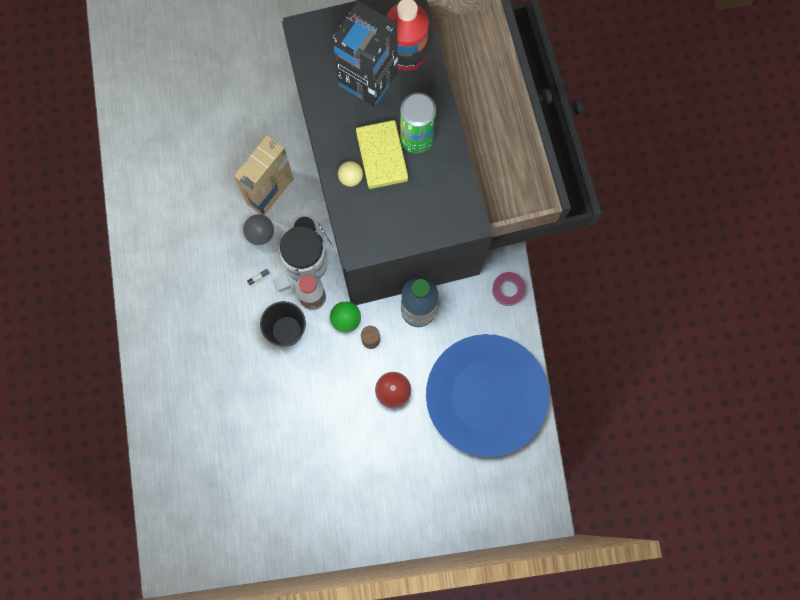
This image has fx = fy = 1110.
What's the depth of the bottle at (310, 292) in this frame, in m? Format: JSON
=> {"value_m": 1.92}
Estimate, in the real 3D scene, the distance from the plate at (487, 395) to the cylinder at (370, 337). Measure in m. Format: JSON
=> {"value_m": 0.24}
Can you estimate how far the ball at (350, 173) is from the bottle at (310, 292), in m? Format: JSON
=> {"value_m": 0.27}
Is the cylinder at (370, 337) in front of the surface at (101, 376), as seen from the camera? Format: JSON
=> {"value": true}
